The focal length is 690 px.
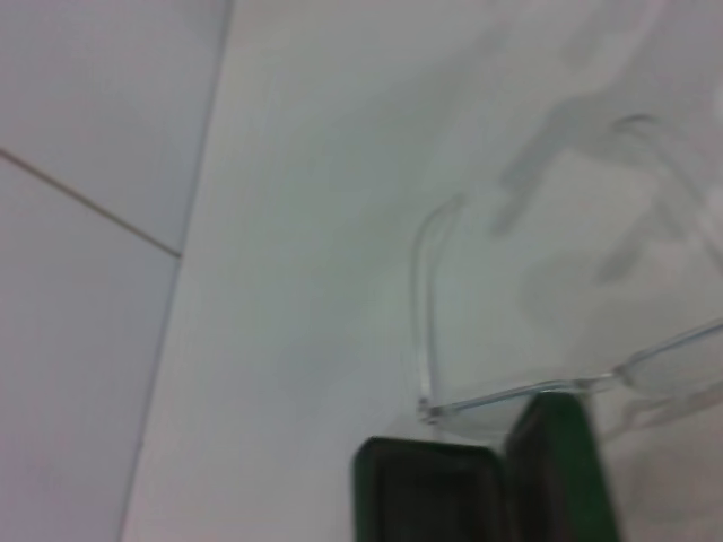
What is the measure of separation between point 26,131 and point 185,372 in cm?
17.6

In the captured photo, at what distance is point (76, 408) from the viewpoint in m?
0.407

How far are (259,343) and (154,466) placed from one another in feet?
0.329

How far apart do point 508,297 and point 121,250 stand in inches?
10.42

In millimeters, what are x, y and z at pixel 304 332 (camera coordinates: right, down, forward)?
(-29, 34, 399)

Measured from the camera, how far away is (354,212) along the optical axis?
41.8 centimetres

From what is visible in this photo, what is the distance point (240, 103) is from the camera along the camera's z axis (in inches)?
21.64

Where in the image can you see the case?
(554, 475)

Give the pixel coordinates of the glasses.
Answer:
(424, 328)

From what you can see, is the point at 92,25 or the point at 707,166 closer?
the point at 707,166

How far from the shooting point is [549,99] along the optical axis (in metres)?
0.365

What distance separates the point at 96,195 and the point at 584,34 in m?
0.311

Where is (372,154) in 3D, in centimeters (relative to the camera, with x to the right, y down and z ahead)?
(1.1, -7.6, 43.1)

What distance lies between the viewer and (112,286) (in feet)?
1.466

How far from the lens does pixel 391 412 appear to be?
0.339 metres

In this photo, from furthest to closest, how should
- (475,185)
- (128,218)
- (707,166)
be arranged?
1. (128,218)
2. (475,185)
3. (707,166)

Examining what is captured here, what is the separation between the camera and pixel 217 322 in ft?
1.473

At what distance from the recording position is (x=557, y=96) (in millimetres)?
363

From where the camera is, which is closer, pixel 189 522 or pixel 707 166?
pixel 707 166
